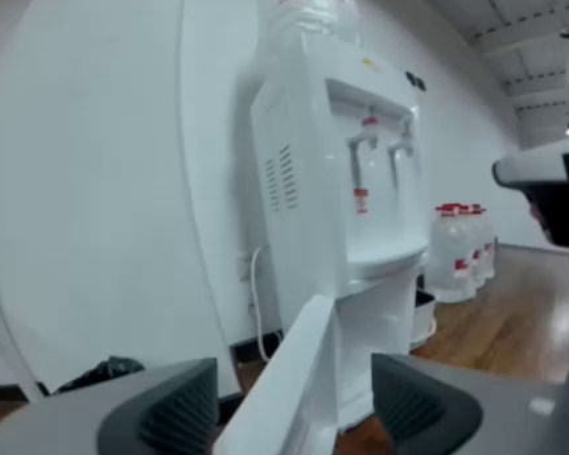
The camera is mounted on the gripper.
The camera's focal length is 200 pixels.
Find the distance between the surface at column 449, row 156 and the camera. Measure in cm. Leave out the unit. 114.9
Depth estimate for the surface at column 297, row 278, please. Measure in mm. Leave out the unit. 385
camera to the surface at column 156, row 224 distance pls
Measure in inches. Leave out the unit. 13.9
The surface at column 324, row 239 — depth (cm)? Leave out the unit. 29.1
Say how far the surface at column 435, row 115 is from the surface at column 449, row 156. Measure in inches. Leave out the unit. 11.6
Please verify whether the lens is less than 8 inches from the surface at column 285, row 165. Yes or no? No.
